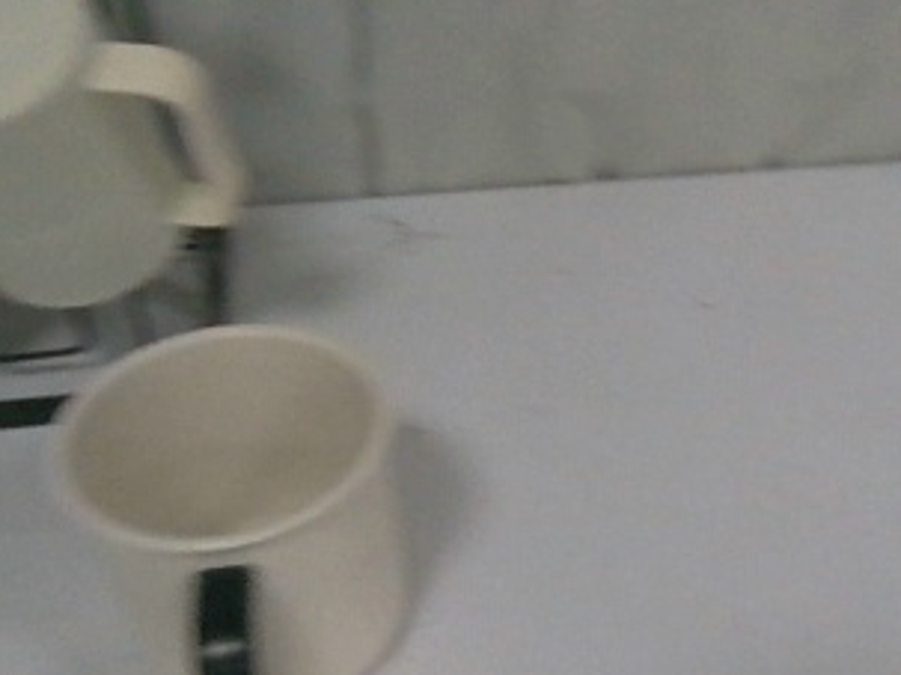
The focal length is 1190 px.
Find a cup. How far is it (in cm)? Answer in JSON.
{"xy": [221, 453], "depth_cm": 39.5}
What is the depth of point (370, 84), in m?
0.528
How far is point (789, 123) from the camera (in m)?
0.592
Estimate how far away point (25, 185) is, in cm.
36.2
